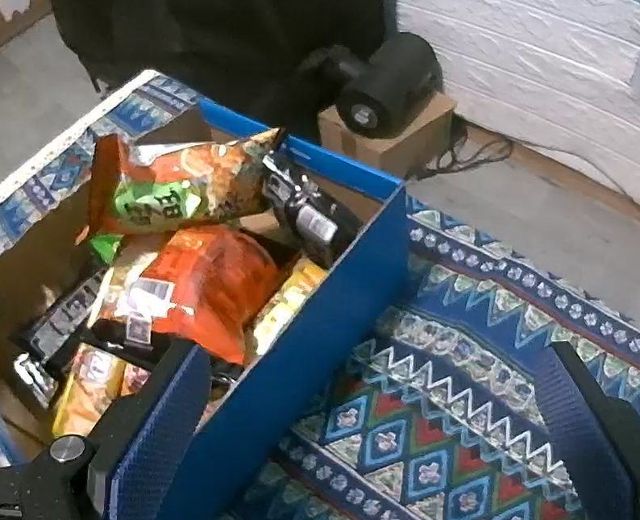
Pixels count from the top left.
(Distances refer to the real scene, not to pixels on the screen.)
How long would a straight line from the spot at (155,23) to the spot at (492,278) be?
0.588 m
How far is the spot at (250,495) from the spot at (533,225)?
0.755 m
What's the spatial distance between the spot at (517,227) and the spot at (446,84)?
0.346 m
